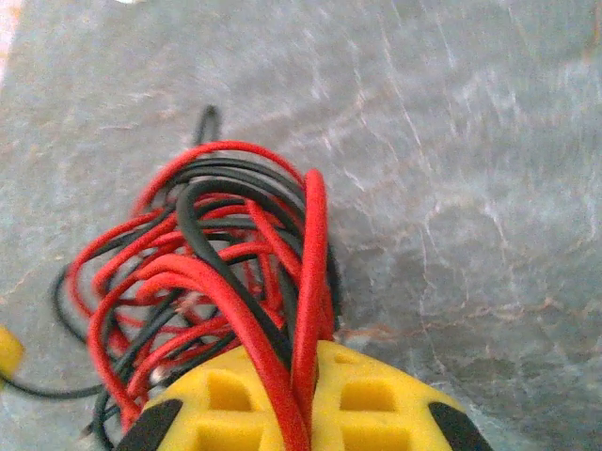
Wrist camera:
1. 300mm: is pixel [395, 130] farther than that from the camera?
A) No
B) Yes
A
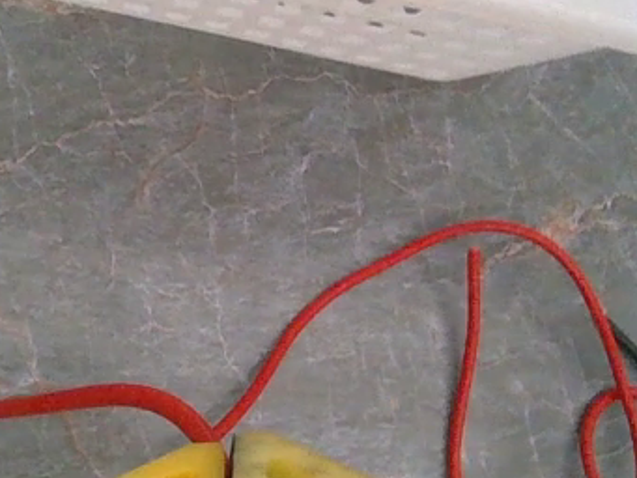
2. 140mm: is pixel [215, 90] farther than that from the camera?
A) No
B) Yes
B
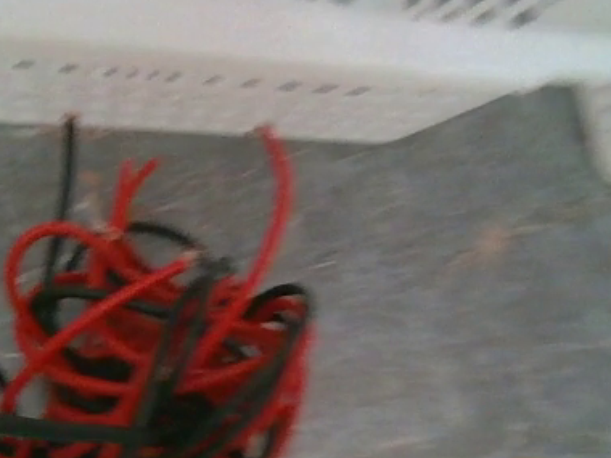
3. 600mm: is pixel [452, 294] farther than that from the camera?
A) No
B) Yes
A
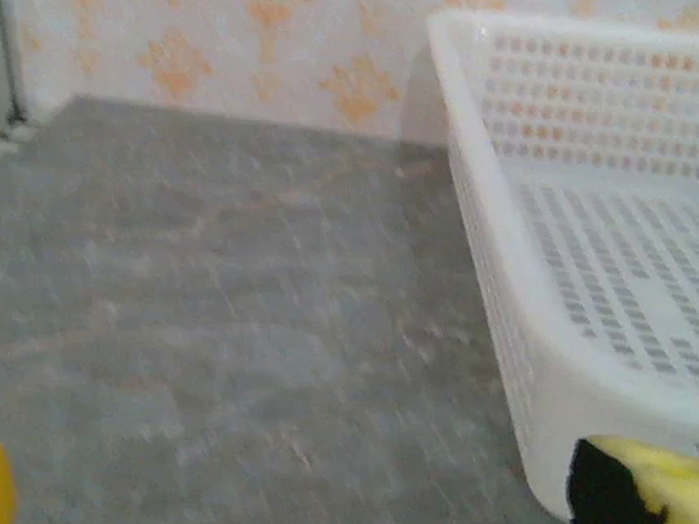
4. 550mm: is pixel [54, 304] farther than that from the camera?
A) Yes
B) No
B
